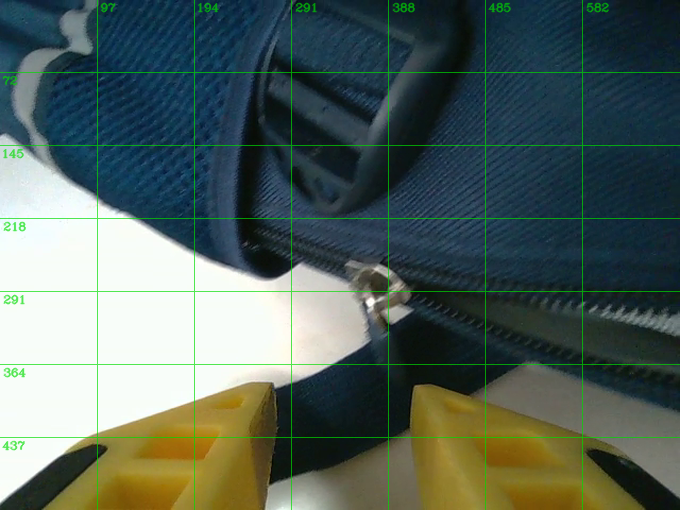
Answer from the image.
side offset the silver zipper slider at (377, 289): 0.6 centimeters to the right
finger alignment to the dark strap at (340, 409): 0.1 centimeters to the left, 1.2 centimeters down
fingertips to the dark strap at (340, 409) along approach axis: 0.9 centimeters
